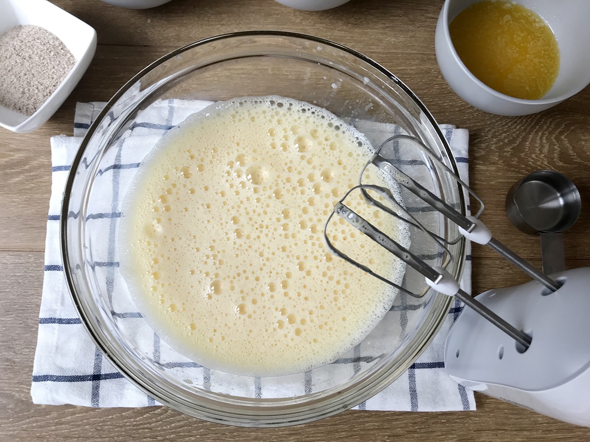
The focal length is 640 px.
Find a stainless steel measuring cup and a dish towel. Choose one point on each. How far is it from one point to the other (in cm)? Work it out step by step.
Stainless steel measuring cup: at (544, 212), depth: about 46.6 cm
Dish towel: at (108, 386), depth: about 44.3 cm
Difference in the image plane: about 33.1 cm
Depth difference = 46.6 - 44.3 = 2.3 cm
Distance = sqrt(difference in the image plane^2 + depth difference^2) = sqrt(33.1^2 + 2.3^2) = 33.2 cm
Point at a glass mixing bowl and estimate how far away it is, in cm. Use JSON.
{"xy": [126, 155], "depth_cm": 45.3}
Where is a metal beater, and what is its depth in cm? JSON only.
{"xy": [439, 206], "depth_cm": 38.8}
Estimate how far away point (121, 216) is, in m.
0.45
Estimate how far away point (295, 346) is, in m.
0.43
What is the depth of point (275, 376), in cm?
43.1
